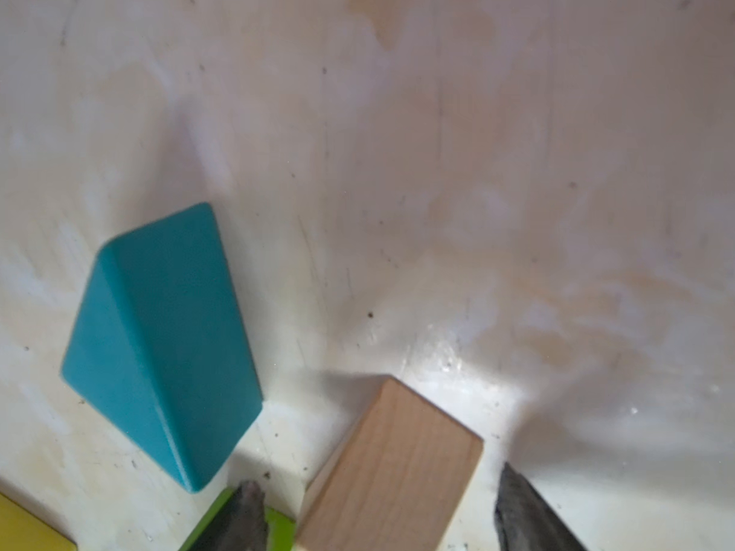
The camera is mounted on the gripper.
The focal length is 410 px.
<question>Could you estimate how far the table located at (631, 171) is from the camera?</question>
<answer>That's 6.7 cm.</answer>
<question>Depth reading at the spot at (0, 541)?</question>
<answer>Depth: 19.4 cm.</answer>
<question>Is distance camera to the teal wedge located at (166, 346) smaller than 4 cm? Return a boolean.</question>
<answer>false</answer>
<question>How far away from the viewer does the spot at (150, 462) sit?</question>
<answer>Somewhere near 15.2 cm.</answer>
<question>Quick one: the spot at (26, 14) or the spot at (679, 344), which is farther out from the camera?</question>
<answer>The spot at (26, 14).</answer>
